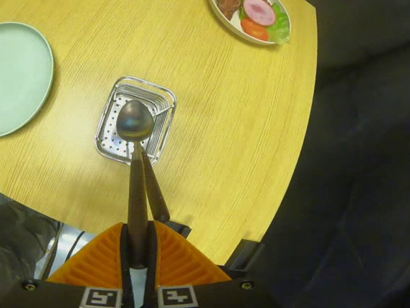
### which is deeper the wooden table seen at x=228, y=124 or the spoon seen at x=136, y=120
The wooden table is the farther one.

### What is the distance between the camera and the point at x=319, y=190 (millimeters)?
The camera is 475 mm from the point at x=319, y=190.

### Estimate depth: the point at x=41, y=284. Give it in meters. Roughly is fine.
0.06 m or so.

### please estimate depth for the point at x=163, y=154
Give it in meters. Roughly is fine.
I'd estimate 0.36 m.

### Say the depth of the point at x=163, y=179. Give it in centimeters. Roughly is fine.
Around 36 cm.

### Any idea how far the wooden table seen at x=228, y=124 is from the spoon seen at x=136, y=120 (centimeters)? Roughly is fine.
It's about 21 cm.

